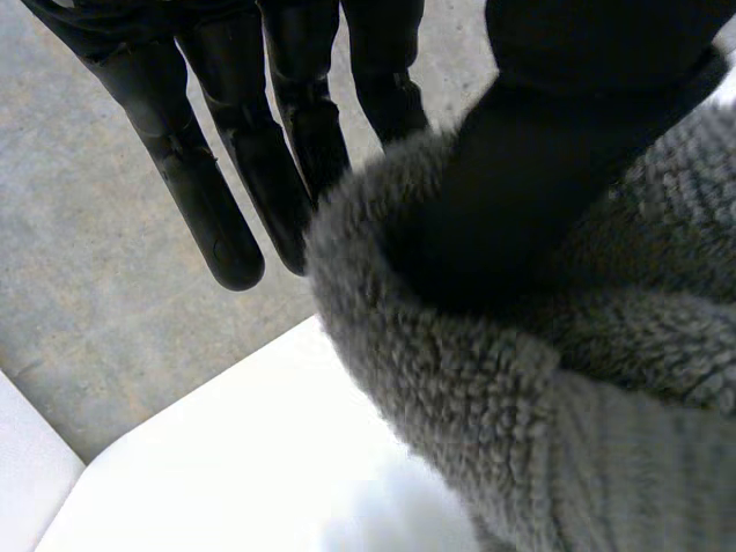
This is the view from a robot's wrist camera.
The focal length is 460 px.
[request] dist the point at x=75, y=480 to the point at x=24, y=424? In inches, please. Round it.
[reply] 3 in
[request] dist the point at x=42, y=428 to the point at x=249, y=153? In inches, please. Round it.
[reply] 23 in
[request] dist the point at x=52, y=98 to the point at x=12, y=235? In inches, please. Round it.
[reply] 7 in
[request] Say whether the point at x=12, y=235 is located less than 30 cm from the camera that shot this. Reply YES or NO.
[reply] NO
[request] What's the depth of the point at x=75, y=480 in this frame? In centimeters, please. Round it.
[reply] 53 cm
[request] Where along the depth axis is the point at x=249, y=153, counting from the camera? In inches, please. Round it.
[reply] 5 in
